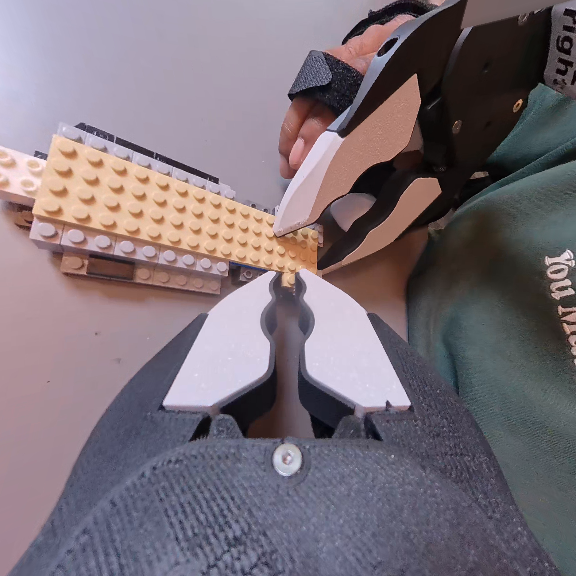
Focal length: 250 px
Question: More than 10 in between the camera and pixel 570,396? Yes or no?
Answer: no

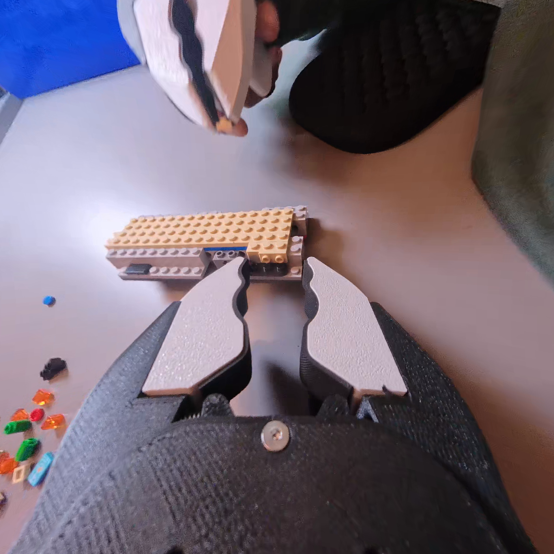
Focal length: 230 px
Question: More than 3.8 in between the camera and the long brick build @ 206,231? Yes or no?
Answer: yes

